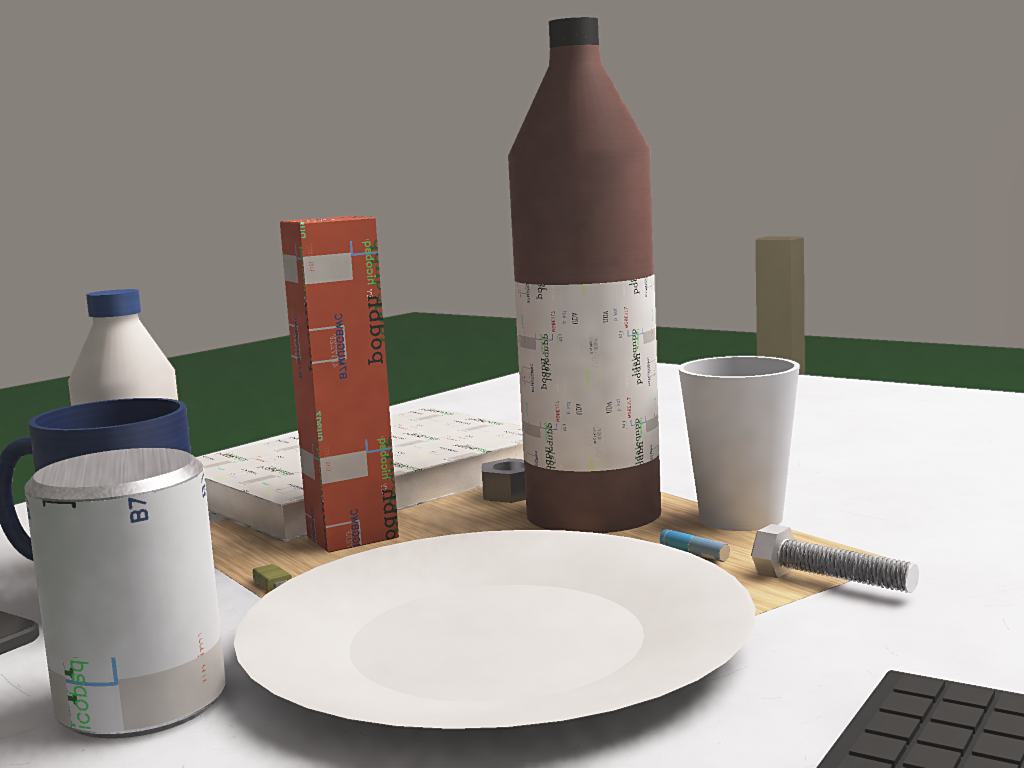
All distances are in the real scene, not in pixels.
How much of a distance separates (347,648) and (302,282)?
23.2 cm

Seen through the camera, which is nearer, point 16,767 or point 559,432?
point 16,767

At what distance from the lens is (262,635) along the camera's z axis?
0.572m

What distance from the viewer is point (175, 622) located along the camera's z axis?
1.670ft

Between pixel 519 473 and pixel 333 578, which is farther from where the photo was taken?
pixel 519 473

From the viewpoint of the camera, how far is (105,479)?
0.501 m

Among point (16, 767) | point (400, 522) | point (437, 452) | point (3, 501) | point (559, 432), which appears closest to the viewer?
point (16, 767)

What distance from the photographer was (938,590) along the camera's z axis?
0.627 m

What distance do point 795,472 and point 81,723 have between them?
1.735ft

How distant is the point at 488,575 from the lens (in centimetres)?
66.4

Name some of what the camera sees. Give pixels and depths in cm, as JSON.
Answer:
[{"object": "battery", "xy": [695, 545], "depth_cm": 69.3}, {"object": "can", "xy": [126, 590], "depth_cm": 49.6}]

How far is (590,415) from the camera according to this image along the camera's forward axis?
0.734 meters

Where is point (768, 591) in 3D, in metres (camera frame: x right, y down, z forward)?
(0.135, 0.109, 0.637)

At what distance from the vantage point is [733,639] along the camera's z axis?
0.534 m

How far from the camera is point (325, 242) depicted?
710 millimetres

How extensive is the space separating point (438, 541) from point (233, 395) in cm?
417.1

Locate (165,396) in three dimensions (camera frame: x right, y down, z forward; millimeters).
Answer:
(-206, 7, 719)

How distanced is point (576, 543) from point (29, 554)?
0.308 m
